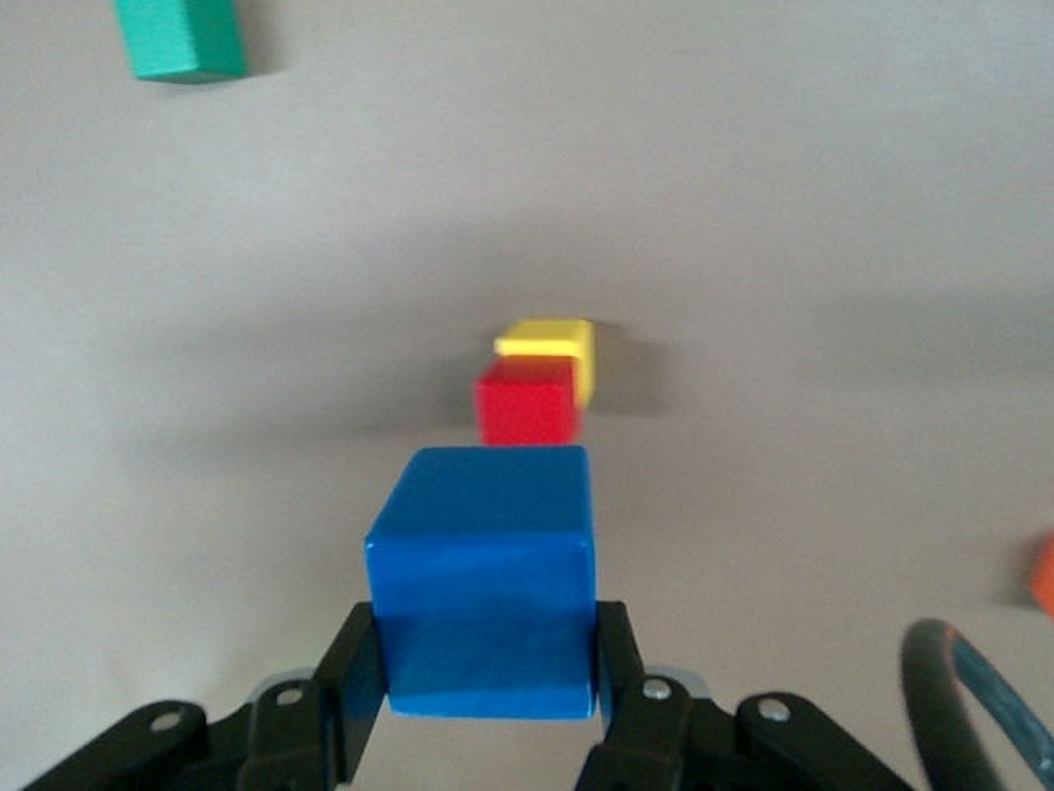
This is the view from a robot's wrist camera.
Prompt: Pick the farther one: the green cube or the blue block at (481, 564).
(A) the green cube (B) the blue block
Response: A

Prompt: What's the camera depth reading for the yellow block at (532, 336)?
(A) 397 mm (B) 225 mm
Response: A

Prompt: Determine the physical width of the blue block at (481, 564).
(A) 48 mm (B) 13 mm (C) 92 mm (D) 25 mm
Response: A

